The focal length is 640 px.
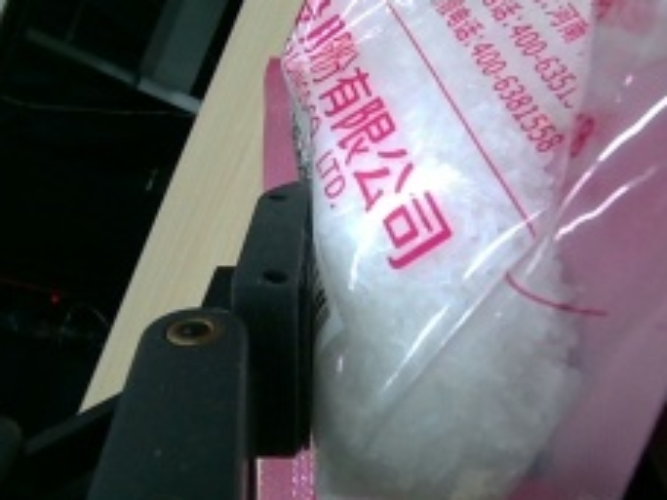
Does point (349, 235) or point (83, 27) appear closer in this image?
point (349, 235)

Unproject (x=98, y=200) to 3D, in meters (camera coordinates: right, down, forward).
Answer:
(-0.582, -0.124, 1.587)

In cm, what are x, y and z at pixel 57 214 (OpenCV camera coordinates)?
(-66.9, -8.6, 155.3)

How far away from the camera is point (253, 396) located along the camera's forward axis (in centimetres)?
7.7

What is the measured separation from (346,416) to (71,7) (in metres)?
1.779

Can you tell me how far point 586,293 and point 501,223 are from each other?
1.4cm

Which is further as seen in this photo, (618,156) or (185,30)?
(185,30)

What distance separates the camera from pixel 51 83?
1.479 metres

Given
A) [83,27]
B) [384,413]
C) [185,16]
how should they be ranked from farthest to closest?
[83,27]
[185,16]
[384,413]

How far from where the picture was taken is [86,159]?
1556mm

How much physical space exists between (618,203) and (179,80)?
1.600 meters

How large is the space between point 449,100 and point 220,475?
57 mm

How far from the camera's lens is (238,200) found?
41.4cm

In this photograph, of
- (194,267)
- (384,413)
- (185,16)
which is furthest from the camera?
(185,16)

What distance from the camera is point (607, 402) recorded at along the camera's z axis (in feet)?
0.208

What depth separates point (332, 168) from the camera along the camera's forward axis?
0.095 metres

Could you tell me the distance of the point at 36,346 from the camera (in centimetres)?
155.7

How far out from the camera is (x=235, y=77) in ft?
1.565

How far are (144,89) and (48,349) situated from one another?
67.6 cm

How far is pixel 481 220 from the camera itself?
7.7 centimetres

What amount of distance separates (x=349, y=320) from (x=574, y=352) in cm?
2.9

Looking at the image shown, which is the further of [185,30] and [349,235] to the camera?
[185,30]

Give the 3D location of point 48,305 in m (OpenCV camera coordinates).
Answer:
(-0.697, 0.136, 1.575)
